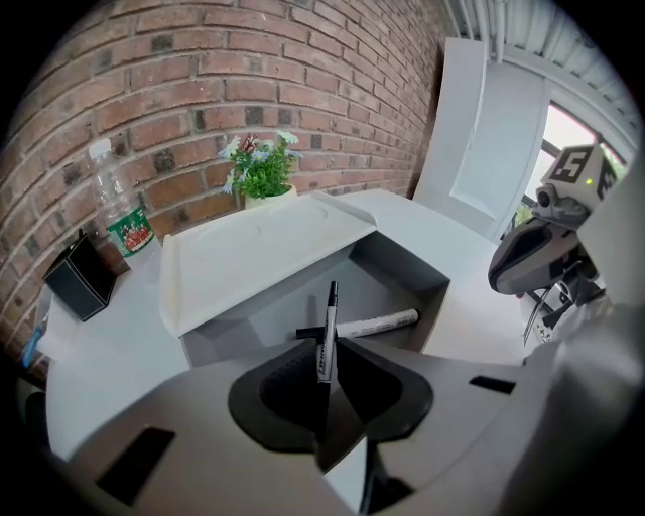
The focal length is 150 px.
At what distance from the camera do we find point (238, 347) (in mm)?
124

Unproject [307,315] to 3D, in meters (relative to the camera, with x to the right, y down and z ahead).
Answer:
(-0.020, 0.062, 0.163)

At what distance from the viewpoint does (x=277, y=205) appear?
0.731 feet

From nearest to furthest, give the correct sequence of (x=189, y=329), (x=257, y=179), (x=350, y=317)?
(x=189, y=329)
(x=350, y=317)
(x=257, y=179)

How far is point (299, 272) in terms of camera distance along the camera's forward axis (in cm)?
16.9

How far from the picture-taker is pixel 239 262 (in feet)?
0.417

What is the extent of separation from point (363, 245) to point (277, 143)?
32.5cm

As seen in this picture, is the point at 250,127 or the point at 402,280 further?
the point at 250,127

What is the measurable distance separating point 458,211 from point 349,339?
3.951ft

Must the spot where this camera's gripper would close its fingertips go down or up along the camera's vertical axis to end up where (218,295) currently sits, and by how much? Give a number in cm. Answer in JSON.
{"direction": "up", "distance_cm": 2.7}

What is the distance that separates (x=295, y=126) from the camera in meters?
0.306

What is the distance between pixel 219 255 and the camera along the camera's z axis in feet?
0.429

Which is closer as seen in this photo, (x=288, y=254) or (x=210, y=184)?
(x=288, y=254)

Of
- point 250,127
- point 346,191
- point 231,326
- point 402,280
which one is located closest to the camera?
point 231,326

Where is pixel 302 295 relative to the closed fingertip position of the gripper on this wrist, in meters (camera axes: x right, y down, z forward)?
(-0.035, -0.010, 0.071)

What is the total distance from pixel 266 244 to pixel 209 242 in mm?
68

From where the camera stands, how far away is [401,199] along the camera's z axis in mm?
579

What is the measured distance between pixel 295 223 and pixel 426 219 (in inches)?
18.24

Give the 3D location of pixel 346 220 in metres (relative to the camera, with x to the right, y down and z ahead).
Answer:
(0.028, -0.055, 0.203)

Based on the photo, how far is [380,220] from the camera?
387 mm

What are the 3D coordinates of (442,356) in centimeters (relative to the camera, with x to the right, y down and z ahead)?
(14.0, 11.4, 13.7)

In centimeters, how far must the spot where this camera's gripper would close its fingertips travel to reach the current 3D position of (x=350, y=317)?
6.2

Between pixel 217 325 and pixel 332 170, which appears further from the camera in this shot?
pixel 332 170

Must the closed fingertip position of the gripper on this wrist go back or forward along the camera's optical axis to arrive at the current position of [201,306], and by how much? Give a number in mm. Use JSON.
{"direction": "back", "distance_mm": 20}

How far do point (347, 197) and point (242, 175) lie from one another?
1.269 feet

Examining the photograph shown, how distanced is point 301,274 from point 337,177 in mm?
460

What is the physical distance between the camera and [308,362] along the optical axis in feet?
0.264
